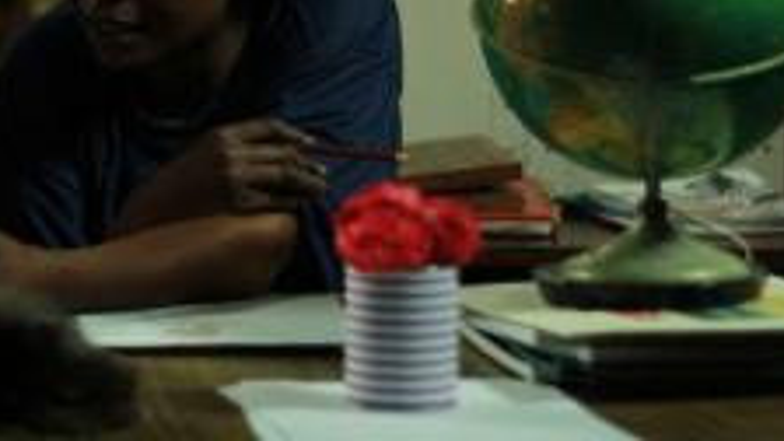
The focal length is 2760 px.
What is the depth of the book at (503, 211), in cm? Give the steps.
Edges: (458, 198), (552, 198)
Physical size ≈ 9.5 cm
Apparent size = 552 − 458 = 94 px
Depth = focal length × physical size / apparent size = 2760 × 9.5 / 94 = 278.9 cm
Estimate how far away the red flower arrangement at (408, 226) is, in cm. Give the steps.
Edges: (333, 232), (481, 223)
Physical size ≈ 9.0 cm
Apparent size = √((481 − 333)² + (232 − 223)²) = 148 px
Depth = focal length × physical size / apparent size = 2760 × 9.0 / 148 = 167.8 cm
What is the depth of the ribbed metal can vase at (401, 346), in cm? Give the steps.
Edges: (401, 270), (401, 411)
Physical size ≈ 8.6 cm
Apparent size = 411 − 270 = 141 px
Depth = focal length × physical size / apparent size = 2760 × 8.6 / 141 = 168.3 cm
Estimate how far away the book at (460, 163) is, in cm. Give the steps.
Edges: (399, 163), (522, 163)
Physical size ≈ 12.5 cm
Apparent size = 522 − 399 = 123 px
Depth = focal length × physical size / apparent size = 2760 × 12.5 / 123 = 280.5 cm
